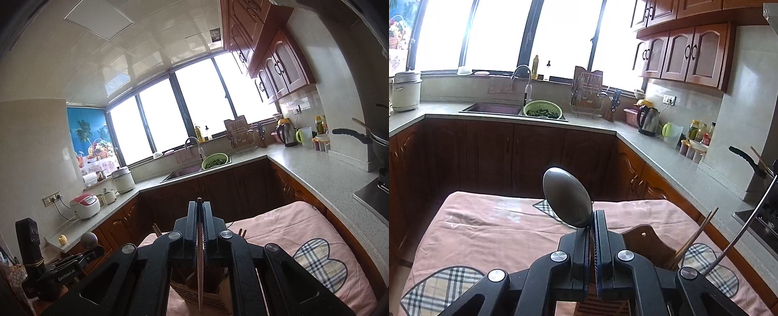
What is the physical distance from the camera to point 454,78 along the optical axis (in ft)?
5.530

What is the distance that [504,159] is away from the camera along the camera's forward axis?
137.9 cm

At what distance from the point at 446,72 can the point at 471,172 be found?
1.156 meters

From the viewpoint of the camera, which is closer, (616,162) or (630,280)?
(630,280)

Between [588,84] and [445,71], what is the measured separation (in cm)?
146.8

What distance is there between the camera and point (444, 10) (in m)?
1.439

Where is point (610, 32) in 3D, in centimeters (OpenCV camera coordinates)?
(25.1, -119.1, 174.5)

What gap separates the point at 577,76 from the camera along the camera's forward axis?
68.30 inches

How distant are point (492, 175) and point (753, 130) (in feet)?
5.410

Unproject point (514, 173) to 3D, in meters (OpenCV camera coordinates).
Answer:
(-0.482, 0.107, 1.419)

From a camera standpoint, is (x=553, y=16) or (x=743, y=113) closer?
(x=743, y=113)

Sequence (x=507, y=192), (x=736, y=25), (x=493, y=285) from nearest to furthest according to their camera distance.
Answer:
(x=493, y=285), (x=736, y=25), (x=507, y=192)

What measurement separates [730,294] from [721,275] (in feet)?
0.222

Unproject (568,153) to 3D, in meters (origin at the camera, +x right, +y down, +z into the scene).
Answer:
(-0.101, -0.032, 1.403)

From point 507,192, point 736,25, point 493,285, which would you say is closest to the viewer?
point 493,285

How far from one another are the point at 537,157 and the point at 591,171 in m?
0.387

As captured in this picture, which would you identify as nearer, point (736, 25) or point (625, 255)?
point (625, 255)

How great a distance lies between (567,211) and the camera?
10.8cm

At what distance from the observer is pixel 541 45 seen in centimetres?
174.8

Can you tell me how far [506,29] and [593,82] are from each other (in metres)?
1.033

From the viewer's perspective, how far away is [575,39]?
173.6 cm

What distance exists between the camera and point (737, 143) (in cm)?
92.1

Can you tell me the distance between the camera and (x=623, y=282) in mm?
69
